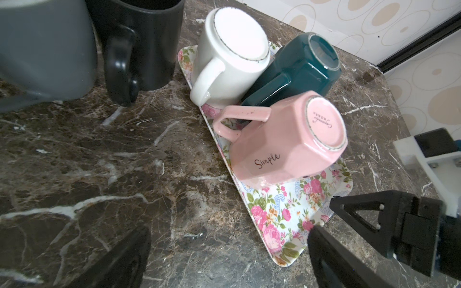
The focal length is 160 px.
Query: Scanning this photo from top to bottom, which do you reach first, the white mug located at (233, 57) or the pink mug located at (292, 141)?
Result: the white mug
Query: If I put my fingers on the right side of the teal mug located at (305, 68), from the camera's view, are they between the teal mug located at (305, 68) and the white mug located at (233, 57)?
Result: no
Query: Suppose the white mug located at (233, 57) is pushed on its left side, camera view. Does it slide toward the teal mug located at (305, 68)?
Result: yes
